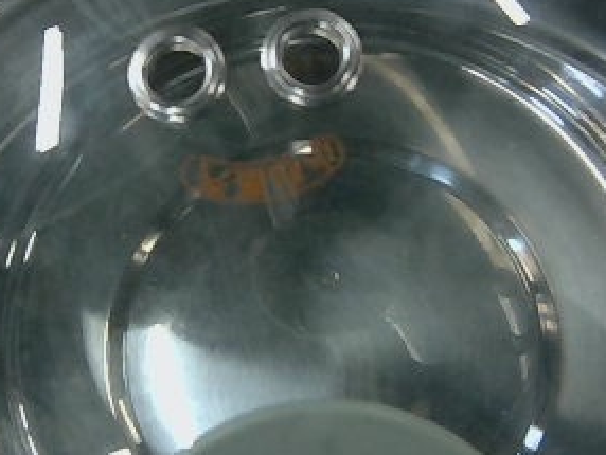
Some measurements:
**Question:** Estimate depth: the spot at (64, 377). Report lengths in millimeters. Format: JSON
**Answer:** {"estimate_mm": 248}

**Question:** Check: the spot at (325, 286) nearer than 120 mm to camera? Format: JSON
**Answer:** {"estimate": false}

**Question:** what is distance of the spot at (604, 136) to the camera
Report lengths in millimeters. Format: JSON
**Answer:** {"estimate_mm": 222}

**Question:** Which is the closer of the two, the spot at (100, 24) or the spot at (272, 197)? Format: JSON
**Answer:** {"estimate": "spot at (100, 24)"}

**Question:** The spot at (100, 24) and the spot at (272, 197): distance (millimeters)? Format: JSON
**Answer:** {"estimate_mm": 70}

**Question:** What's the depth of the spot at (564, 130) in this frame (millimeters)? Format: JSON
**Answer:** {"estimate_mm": 228}

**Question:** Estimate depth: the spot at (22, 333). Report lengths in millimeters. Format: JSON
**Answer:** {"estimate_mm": 244}

